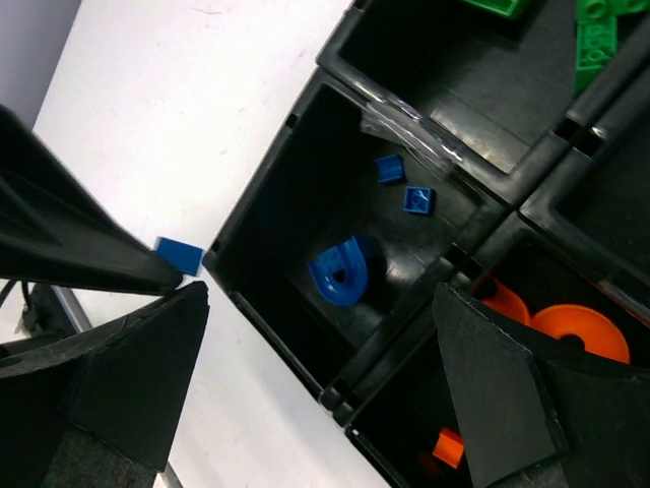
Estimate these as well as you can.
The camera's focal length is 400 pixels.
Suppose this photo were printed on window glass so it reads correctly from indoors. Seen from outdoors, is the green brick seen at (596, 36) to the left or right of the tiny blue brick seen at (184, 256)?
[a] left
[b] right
a

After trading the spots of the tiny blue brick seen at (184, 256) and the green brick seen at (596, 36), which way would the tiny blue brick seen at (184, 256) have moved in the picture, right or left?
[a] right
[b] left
a

